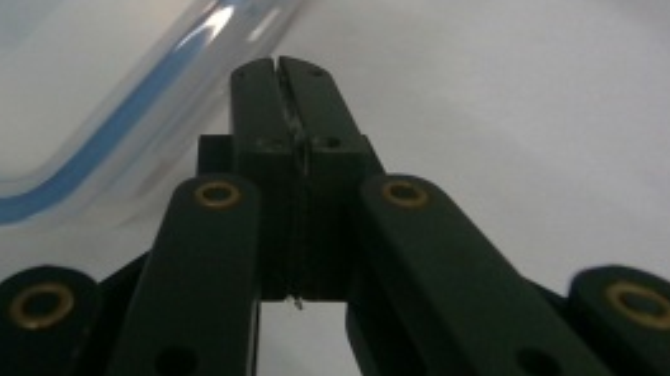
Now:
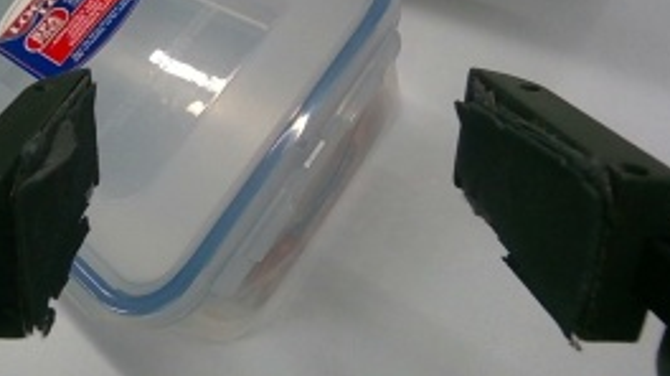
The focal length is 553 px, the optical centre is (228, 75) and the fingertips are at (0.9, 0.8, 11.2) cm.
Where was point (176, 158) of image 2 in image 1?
[55, 17]
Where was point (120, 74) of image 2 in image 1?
out of view
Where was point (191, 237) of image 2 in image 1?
[78, 125]
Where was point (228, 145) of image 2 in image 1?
[128, 13]
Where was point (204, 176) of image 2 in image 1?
[95, 48]
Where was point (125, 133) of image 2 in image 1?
out of view
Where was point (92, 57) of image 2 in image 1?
out of view
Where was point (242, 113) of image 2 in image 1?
out of view
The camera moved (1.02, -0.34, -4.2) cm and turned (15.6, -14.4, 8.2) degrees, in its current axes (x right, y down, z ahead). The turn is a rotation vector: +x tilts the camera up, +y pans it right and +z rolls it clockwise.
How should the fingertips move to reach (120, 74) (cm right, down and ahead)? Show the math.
Same point in image 1: out of view, so can't triangulate
Estimated depth: about 16.7 cm
Right of the camera = (x - centre x) * depth / focal length = (120 - 228) * 16.7 / 553 = -3.3 cm
Down from the camera = (y - centre y) * depth / focal length = (74 - 75) * 16.7 / 553 = 0.0 cm
From the fingertips = (right, down, depth) - fingertips = (-3.3, 0.0, 16.7) - (0.9, 0.8, 11.2) = (-4.2, -0.8, 5.5) cm
Between the fingers? no
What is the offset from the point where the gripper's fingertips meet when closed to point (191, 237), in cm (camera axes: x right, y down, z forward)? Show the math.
Same point in image 1: (78, 125)
Lens distortion: small
Without the rotation = (78, 125) rotated by (-15.6, 14.4, -8.2) degrees = (236, 292)
Shift in y = 292 - 237 = 55 px
Pixels from centre = 292 - 75 = 217 px
Depth = (focal length * move down - pixels from centre * move ahead) / shift = (553 * (-0.34) - 217 * (-4.2)) / 55 = (-188.02 - (-911.4)) / 55 = 723.38 / 55 = 13.2 cm
Right of the camera = (x - centre x) * depth / focal length = (191 - 228) * 13.2 / 553 = -0.9 cm
Down from the camera = (y - centre y) * depth / focal length = (237 - 75) * 13.2 / 553 = 3.9 cm
From the fingertips = (right, down, depth) - fingertips = (-0.9, 3.9, 13.2) - (0.9, 0.8, 11.2) = (-1.8, 3.1, 2.0) cm
Between the fingers? no
